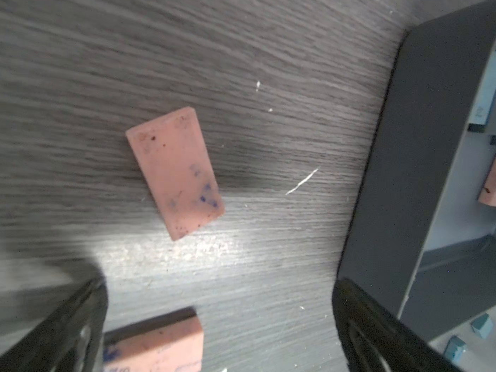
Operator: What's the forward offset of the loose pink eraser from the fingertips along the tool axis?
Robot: 0.014 m
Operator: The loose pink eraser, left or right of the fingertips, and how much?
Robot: 0.015 m to the left
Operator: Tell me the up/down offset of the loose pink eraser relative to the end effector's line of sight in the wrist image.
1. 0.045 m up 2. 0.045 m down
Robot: 1
